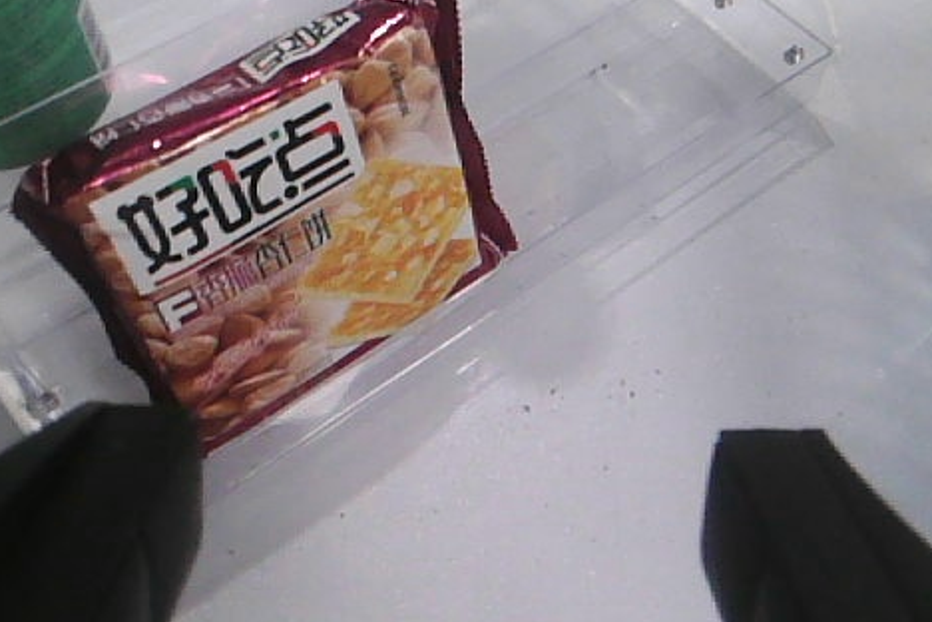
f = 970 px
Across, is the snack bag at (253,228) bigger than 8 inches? no
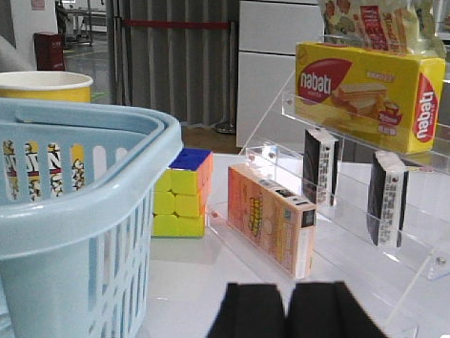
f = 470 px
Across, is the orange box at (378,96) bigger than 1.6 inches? yes
